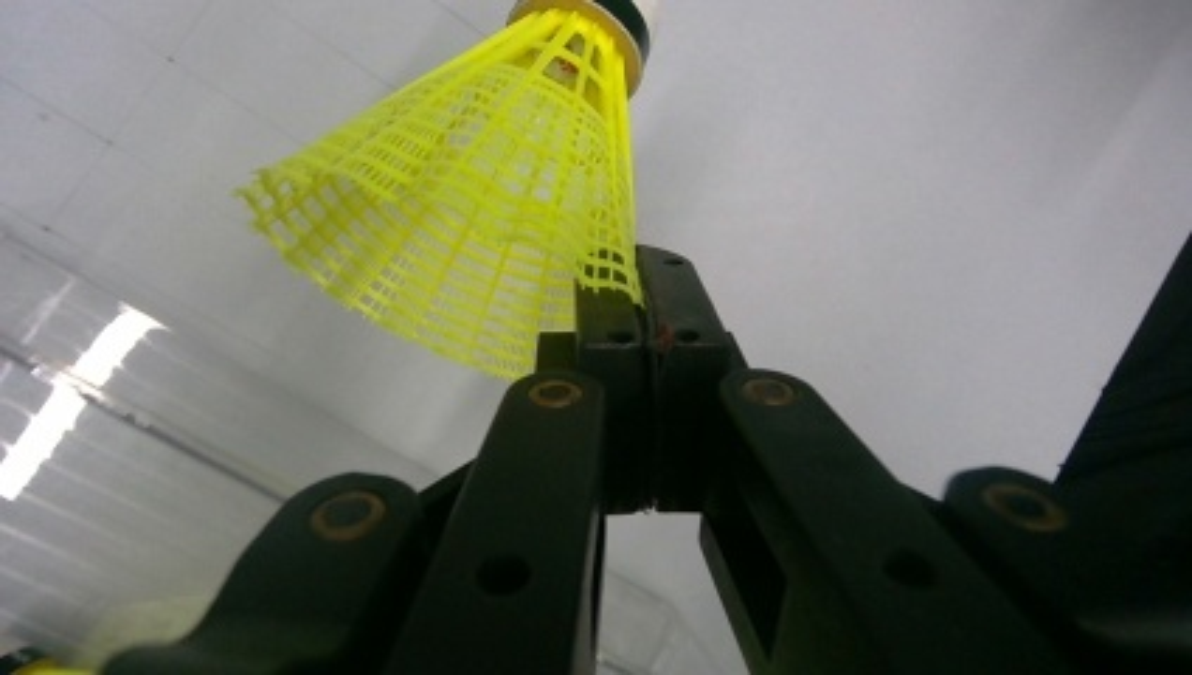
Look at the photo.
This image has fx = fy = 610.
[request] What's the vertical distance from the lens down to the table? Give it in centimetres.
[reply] It's 19.8 centimeters up.
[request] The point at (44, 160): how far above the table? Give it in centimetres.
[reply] Its height is 0.0 centimeters.
